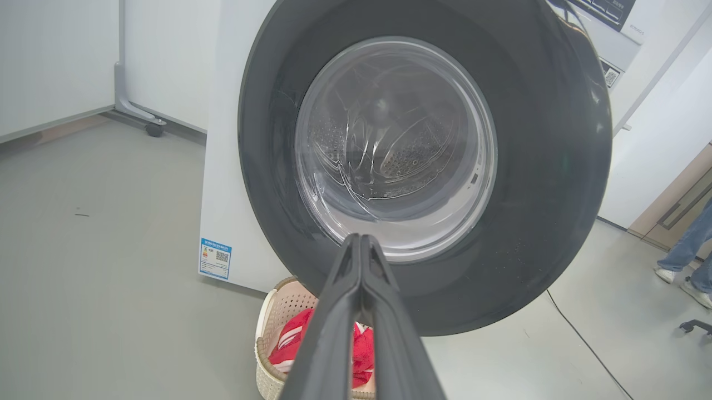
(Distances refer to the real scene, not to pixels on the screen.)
* **range point (x=579, y=174) to point (x=535, y=244):** 82 mm
* **point (x=292, y=317) distance from lens:** 546 mm
* **3D distance between point (x=271, y=24) and point (x=317, y=154):** 203 mm
